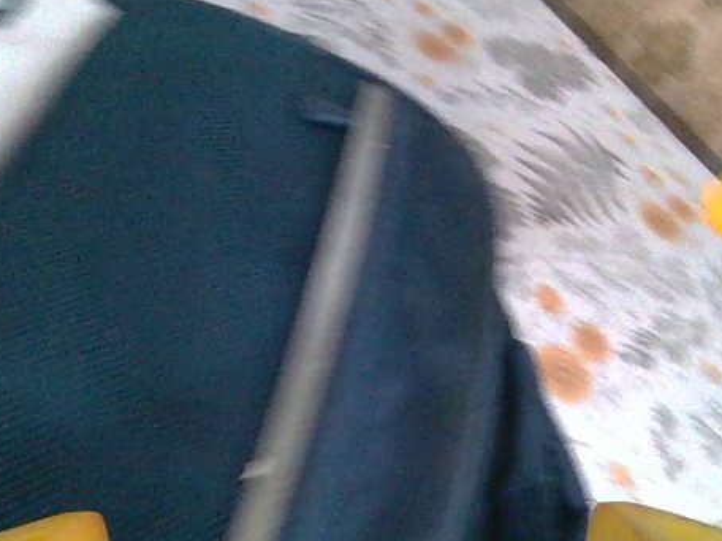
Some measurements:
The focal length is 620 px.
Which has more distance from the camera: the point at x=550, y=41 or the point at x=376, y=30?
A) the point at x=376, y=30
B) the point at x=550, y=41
B

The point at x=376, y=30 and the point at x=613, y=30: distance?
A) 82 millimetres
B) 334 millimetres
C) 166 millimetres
B

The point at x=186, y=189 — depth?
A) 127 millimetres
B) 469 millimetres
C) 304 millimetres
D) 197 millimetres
D

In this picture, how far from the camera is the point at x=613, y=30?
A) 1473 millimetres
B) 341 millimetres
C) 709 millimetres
C

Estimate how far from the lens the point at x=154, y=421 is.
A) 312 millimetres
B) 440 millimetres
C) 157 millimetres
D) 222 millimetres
C

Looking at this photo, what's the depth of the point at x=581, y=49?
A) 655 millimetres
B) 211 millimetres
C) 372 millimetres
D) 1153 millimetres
A

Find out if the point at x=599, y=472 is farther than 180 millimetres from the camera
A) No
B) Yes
B

